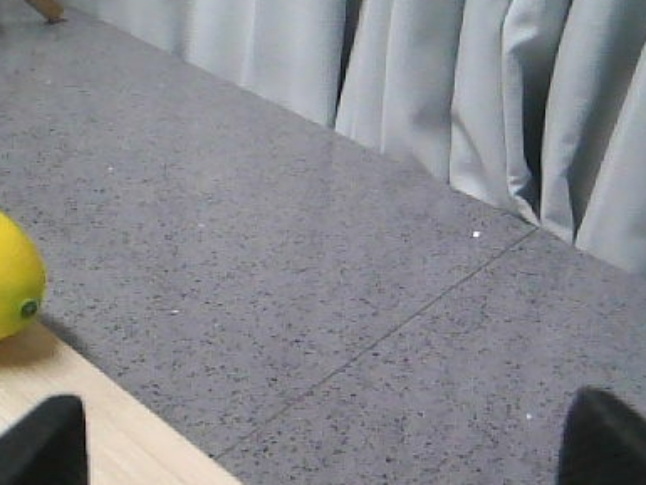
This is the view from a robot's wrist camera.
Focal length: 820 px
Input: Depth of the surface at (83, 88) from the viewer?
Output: About 70.7 centimetres
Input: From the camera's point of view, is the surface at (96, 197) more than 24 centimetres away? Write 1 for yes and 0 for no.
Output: 1
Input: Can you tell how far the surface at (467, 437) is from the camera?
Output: About 41.3 centimetres
